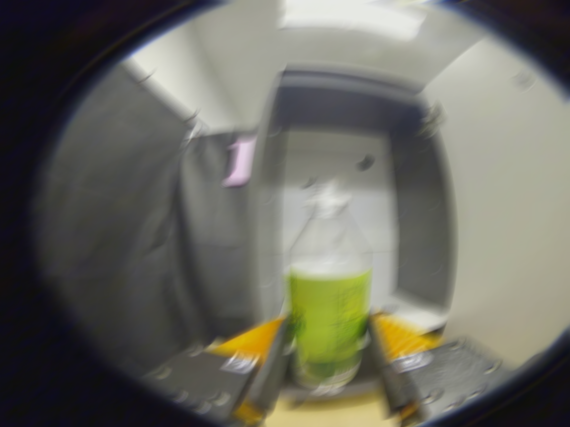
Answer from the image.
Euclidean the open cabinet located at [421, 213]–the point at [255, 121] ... 312.5 centimeters
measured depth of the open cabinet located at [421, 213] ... 37.6 centimeters
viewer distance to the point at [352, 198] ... 56.0 centimeters
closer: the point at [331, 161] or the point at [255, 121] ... The point at [331, 161]
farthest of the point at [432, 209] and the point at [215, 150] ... The point at [215, 150]
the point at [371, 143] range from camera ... 59.3 centimeters
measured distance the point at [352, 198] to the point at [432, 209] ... 26.0 centimeters
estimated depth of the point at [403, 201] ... 47.0 centimeters
